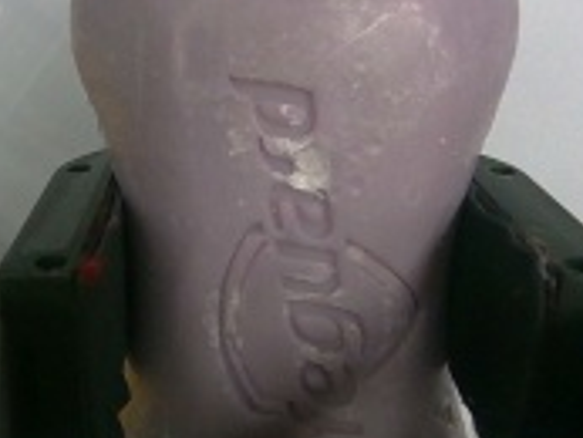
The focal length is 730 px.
### Depth of the spot at (45, 284) from the viewer?
67 mm.

### Can you tell how far the spot at (577, 399) is from the camera?
76 mm.

### How far is it from the spot at (203, 405) over to the spot at (382, 62)?
40 mm.

